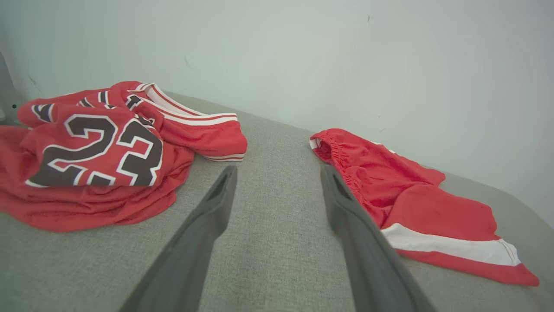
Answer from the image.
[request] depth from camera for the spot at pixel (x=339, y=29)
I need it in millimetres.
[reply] 481 millimeters
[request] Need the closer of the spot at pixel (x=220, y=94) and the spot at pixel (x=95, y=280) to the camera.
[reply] the spot at pixel (x=95, y=280)
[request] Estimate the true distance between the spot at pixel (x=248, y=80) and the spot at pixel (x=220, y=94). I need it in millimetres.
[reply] 88 millimeters
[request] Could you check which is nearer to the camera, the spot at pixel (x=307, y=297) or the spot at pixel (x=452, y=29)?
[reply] the spot at pixel (x=307, y=297)
